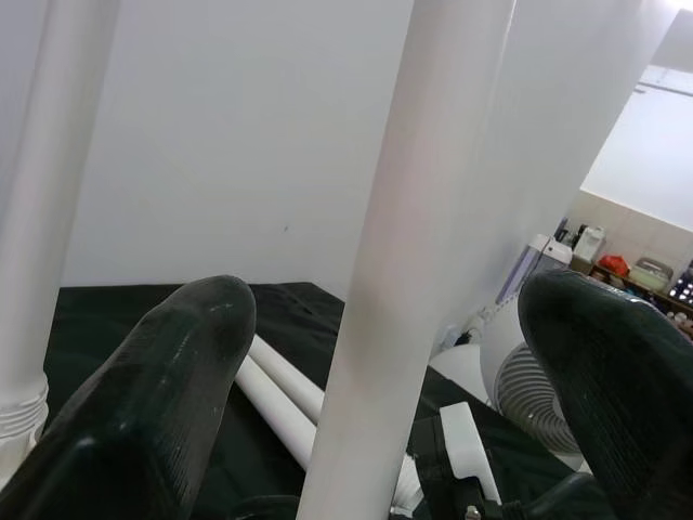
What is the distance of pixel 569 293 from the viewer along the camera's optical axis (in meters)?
0.085

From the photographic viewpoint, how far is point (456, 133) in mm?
106

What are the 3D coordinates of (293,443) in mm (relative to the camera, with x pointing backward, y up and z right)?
(-379, -160, -50)

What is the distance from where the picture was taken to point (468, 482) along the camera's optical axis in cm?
15.9

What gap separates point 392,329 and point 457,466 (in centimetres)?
7.5

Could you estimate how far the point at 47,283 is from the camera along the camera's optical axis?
0.259 m

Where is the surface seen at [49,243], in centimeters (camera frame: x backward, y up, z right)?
(-25.1, 0.8, -17.3)

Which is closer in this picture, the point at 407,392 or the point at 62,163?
the point at 407,392

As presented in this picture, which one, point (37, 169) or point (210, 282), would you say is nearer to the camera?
point (210, 282)

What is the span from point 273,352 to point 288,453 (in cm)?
13.7

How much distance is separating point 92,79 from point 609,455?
0.885ft

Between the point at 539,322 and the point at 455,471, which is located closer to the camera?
the point at 539,322

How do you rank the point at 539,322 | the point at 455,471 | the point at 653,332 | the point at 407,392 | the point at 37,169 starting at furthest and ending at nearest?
the point at 37,169
the point at 455,471
the point at 407,392
the point at 539,322
the point at 653,332

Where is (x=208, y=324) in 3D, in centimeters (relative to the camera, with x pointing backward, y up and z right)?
(-7.6, -1.1, -2.5)

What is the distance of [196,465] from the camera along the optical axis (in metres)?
0.070

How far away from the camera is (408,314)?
0.111 m

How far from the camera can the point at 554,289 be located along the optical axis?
8.9 centimetres

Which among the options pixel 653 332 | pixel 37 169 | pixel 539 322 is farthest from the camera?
pixel 37 169

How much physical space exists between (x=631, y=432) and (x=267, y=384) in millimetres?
415

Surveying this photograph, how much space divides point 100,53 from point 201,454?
23.1 cm

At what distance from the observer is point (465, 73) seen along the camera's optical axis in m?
0.103

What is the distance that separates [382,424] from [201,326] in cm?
6.7

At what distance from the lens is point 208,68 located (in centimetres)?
54.2
